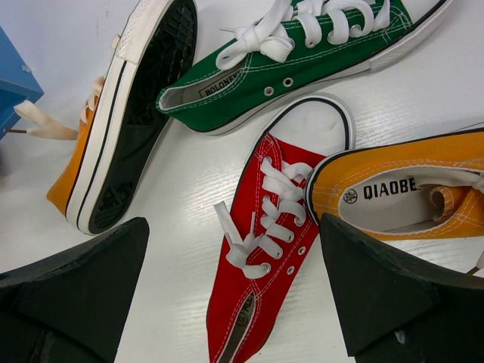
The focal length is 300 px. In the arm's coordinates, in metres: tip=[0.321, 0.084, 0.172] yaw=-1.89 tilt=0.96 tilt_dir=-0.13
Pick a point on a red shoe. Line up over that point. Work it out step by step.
Red shoe: at (271, 232)
Going straight down, the gripper lands at: (268, 214)
Error right in the picture: about 0.003 m
Error up in the picture: about -0.014 m
Picture right, in the arm's axes = (cos(yaw), sin(yaw)) = (cos(-1.89), sin(-1.89)) = (-0.314, -0.949)
Picture up, in the arm's axes = (-sin(yaw), cos(yaw)) = (0.949, -0.314)
Move = error right * picture right + error up * picture up = 0.003 * (-0.314, -0.949) + (-0.014) * (0.949, -0.314) = (-0.014, 0.002) m
New position = tip + move = (0.321, 0.084) + (-0.014, 0.002) = (0.307, 0.086) m
Distance to move = sqrt((-0.014)^2 + 0.002^2) = 0.014 m
Lined up before moving (within 0.02 m)? 0.014 < 0.02, so yes
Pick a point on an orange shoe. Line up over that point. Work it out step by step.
Orange shoe: at (417, 189)
Going straight down, the gripper lands at: (268, 214)
Error right in the picture: about 0.111 m
Error up in the picture: about 0.017 m
Picture right, in the arm's axes = (cos(yaw), sin(yaw)) = (cos(-1.89), sin(-1.89)) = (-0.314, -0.949)
Picture up, in the arm's axes = (-sin(yaw), cos(yaw)) = (0.949, -0.314)
Move = error right * picture right + error up * picture up = 0.111 * (-0.314, -0.949) + 0.017 * (0.949, -0.314) = (-0.019, -0.111) m
New position = tip + move = (0.321, 0.084) + (-0.019, -0.111) = (0.302, -0.027) m
Distance to move = sqrt((-0.019)^2 + (-0.111)^2) = 0.113 m
Lined up before moving (within 0.02 m)? 0.113 >= 0.02, so no
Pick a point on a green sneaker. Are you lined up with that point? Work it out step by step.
Green sneaker: at (318, 41)
Going straight down, the gripper lands at: (268, 214)
Error right in the picture: about 0.043 m
Error up in the picture: about 0.125 m
Picture right, in the arm's axes = (cos(yaw), sin(yaw)) = (cos(-1.89), sin(-1.89)) = (-0.314, -0.949)
Picture up, in the arm's axes = (-sin(yaw), cos(yaw)) = (0.949, -0.314)
Move = error right * picture right + error up * picture up = 0.043 * (-0.314, -0.949) + 0.125 * (0.949, -0.314) = (0.105, -0.080) m
New position = tip + move = (0.321, 0.084) + (0.105, -0.080) = (0.426, 0.004) m
Distance to move = sqrt(0.105^2 + (-0.080)^2) = 0.132 m
Lined up (within 0.02 m)? 0.132 >= 0.02, so no
